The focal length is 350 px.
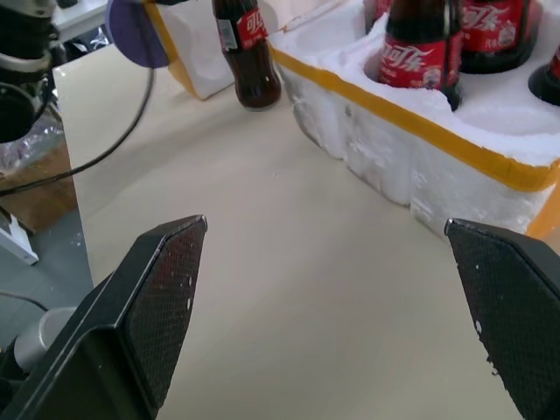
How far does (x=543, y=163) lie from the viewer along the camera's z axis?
0.481 feet

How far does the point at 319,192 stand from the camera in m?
0.313

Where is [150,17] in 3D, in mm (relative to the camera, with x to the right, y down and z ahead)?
(-151, -230, 410)

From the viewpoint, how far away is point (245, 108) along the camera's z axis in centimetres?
44.0

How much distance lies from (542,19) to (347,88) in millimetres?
146

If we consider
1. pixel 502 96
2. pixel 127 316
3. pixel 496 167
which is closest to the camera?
pixel 127 316

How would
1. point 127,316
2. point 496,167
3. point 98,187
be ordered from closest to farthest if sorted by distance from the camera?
point 127,316 < point 496,167 < point 98,187

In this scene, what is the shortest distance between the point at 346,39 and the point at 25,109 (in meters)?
0.313

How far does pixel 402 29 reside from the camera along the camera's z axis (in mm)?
203

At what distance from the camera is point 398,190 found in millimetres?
253

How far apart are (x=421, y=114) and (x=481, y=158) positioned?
0.041 meters

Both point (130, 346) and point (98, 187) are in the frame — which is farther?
point (98, 187)

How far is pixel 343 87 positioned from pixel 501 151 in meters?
0.111

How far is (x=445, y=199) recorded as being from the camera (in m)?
0.210

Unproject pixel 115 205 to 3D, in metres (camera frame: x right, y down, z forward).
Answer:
(-0.176, -0.005, 0.377)

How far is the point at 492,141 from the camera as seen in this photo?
16.2 cm

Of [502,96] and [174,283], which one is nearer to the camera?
[174,283]

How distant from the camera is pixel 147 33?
42.2 cm

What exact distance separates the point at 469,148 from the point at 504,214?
41 mm

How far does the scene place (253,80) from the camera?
1.291 feet

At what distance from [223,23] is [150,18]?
0.121 metres

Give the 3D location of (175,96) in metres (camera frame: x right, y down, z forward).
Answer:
(-0.147, -0.164, 0.501)

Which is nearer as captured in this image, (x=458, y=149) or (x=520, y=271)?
(x=520, y=271)
